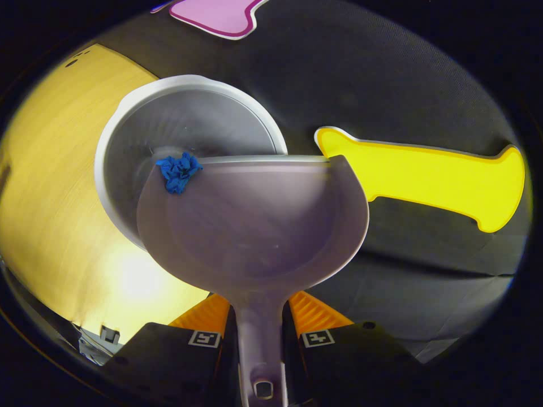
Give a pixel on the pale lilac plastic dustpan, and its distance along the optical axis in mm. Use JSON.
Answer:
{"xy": [253, 220], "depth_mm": 174}

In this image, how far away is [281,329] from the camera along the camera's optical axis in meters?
0.081

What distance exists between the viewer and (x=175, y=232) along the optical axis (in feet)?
0.507

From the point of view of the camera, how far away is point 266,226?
0.173m

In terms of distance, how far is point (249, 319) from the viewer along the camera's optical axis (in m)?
0.089

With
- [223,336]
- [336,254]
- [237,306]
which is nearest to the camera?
[223,336]

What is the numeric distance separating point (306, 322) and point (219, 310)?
55mm

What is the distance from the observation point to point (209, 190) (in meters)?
0.174

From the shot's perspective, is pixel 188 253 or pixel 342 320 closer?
pixel 342 320

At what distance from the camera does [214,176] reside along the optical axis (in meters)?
0.176

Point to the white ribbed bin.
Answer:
[168,129]

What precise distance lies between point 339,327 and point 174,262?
5.11 inches

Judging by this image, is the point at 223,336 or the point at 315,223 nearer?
the point at 223,336

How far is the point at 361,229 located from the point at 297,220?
0.062 m

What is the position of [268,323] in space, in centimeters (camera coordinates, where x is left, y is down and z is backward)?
(0.0, 8.2, -8.6)

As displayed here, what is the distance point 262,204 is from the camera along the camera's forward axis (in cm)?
17.6

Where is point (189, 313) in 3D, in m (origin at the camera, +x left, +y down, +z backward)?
(0.050, 0.078, -0.084)

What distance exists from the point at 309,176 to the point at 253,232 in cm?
8.5

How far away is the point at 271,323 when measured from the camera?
87 millimetres
